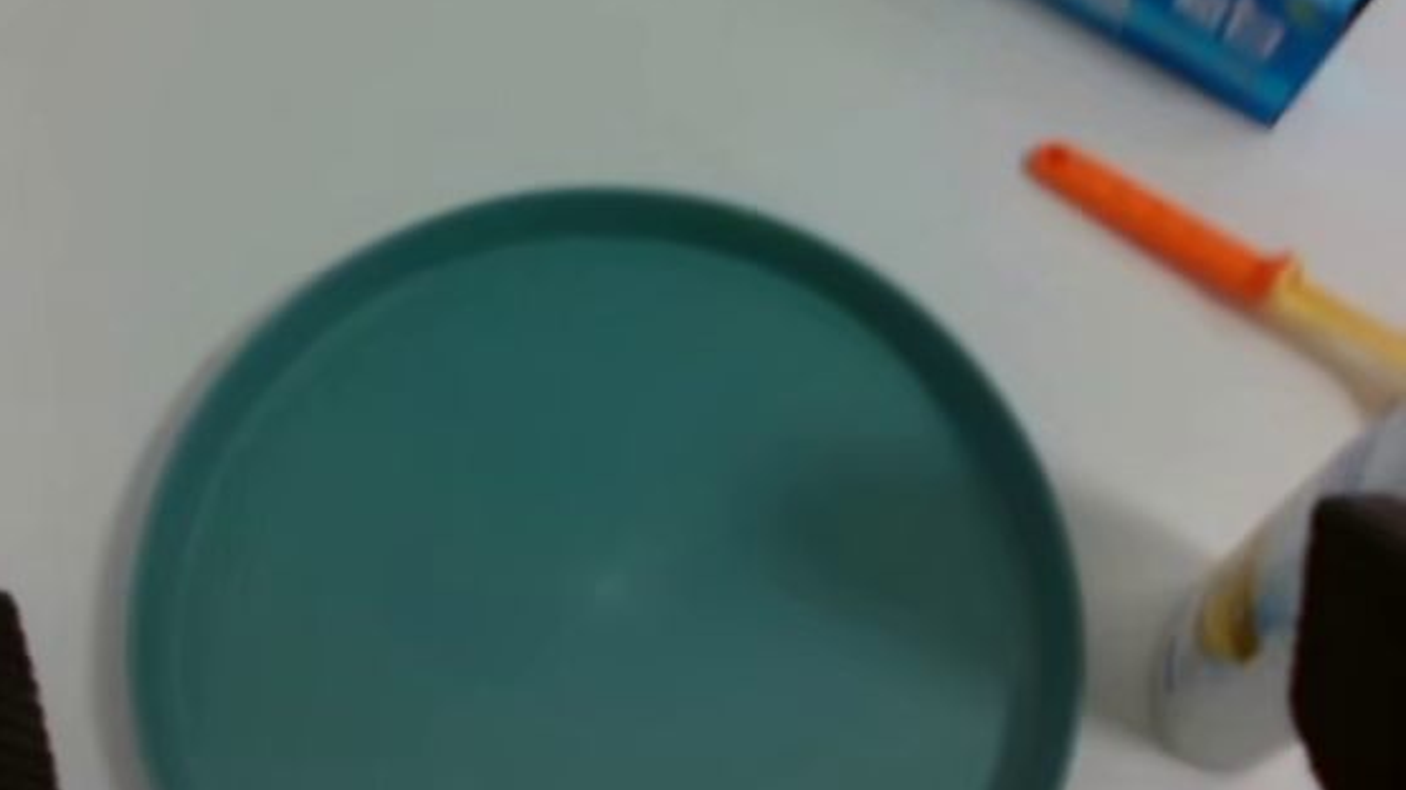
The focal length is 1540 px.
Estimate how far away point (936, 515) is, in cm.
39.3
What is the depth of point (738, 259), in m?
0.436
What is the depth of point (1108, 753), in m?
0.365
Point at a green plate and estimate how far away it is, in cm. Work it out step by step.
Position in the image: (599, 520)
Endpoints: (150, 514), (1057, 514)
Size in the image = 1057 − 150 = 907 px
True size ≈ 22.4 cm
Distance from the camera = focal length × true size / size in the image = 1540 × 22.4 / 907 = 38.0 cm
